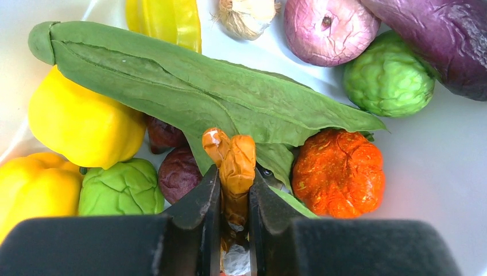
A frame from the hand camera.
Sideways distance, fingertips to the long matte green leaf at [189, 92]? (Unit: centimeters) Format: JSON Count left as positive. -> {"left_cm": 2.6}
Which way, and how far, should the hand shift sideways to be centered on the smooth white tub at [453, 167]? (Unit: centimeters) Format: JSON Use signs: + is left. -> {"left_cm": -15.2}
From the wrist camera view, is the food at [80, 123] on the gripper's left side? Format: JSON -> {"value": true}
